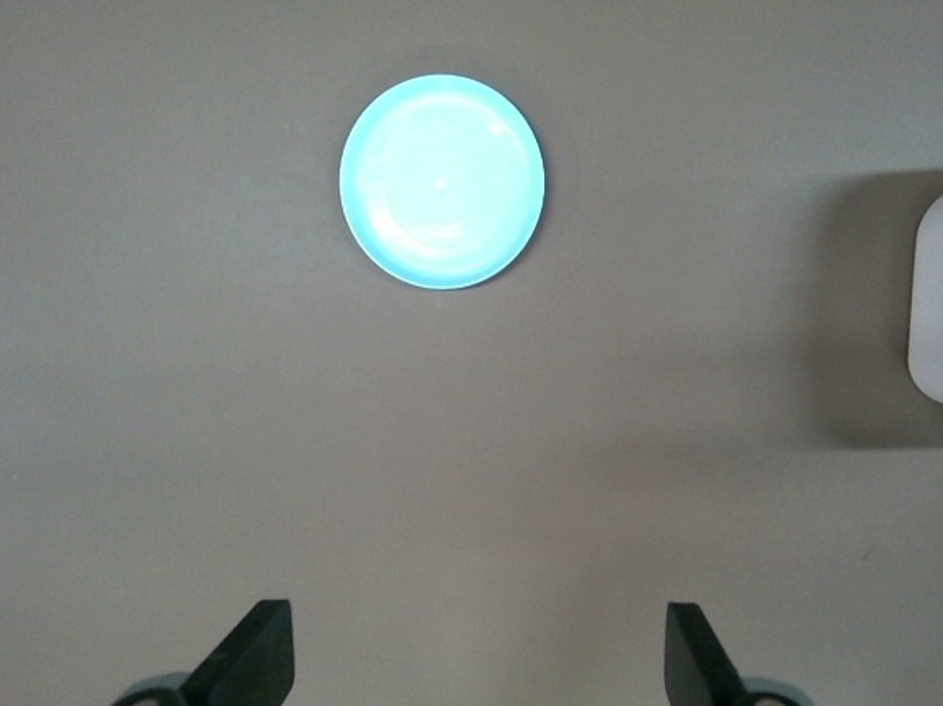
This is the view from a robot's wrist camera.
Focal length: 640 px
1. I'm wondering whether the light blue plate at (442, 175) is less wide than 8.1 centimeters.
no
